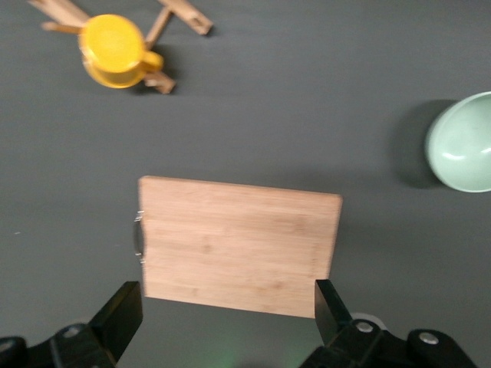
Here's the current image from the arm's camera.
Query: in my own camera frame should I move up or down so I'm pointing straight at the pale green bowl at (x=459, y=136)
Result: up
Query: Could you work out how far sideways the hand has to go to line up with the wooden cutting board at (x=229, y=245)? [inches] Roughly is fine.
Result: 1 left
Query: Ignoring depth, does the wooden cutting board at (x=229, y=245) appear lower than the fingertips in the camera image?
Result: No
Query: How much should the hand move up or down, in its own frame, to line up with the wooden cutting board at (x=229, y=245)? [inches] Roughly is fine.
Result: 3 down
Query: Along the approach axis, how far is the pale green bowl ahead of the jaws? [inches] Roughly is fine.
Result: 11
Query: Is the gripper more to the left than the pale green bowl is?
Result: Yes
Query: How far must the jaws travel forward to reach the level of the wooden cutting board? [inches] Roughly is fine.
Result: 14
